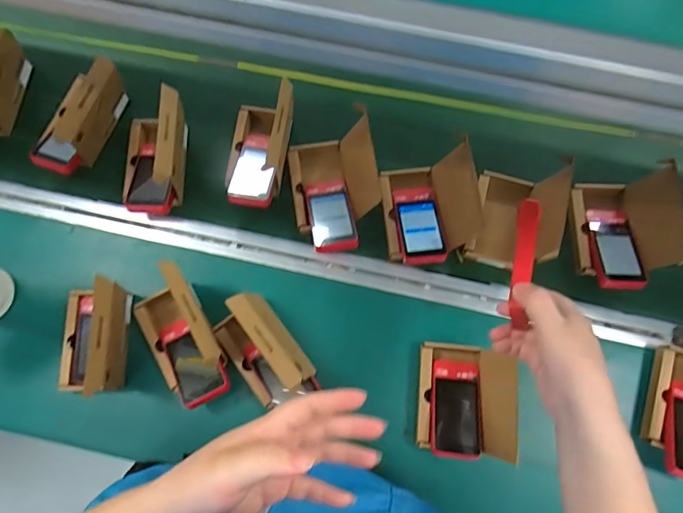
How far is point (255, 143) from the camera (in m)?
0.625
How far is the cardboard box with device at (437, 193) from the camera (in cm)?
66.9
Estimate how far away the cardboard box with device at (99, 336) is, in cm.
59.2
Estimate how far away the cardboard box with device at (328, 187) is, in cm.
67.3
